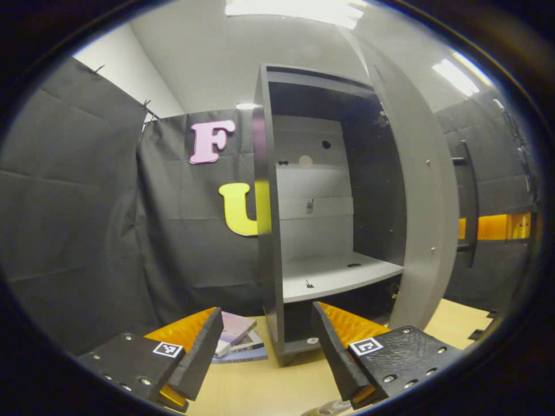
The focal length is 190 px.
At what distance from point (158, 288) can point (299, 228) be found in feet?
2.580

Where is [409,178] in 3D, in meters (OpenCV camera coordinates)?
(0.339, -0.085, 0.379)

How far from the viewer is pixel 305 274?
1.550ft

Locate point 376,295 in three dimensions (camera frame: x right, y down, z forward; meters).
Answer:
(0.338, 0.325, 0.487)

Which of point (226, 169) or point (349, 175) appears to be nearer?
point (349, 175)

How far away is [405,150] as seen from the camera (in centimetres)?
37.5

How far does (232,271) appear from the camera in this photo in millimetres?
811

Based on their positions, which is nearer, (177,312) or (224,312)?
(224,312)

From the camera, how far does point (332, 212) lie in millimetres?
656

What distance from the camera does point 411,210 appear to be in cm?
38.1

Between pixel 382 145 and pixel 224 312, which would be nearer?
pixel 382 145

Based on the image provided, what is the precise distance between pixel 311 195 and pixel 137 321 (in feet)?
3.375

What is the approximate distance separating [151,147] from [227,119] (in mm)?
502

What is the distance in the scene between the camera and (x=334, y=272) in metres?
0.462

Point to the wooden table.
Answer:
[251, 393]

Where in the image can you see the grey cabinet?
(271, 231)

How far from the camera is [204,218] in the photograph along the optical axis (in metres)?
0.844

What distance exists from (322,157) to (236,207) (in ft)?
1.588

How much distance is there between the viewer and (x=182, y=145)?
90.6 cm
